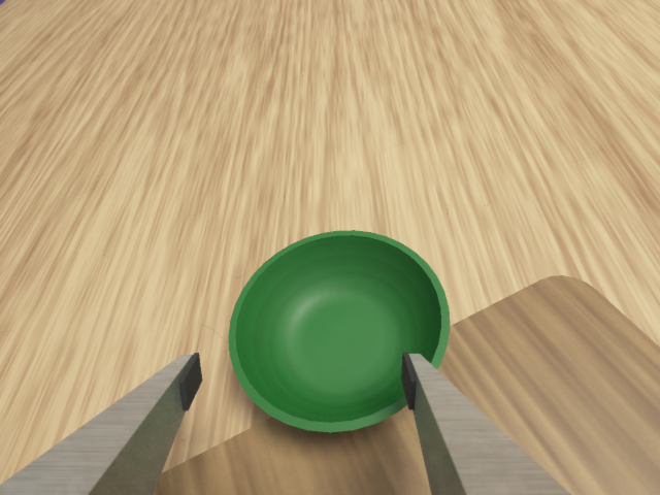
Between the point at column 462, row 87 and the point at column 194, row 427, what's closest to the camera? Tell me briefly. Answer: Closer: the point at column 194, row 427
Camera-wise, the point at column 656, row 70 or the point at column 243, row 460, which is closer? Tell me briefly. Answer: The point at column 243, row 460 is in front.
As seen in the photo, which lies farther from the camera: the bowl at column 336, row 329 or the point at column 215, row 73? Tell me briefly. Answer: The point at column 215, row 73 is further away.
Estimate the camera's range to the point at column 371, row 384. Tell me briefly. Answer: 6.3 inches.
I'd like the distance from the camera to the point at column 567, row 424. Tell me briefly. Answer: I'd say 5.6 inches.
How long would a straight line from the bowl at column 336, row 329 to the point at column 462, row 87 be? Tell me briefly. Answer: That's roughly 7.9 inches.
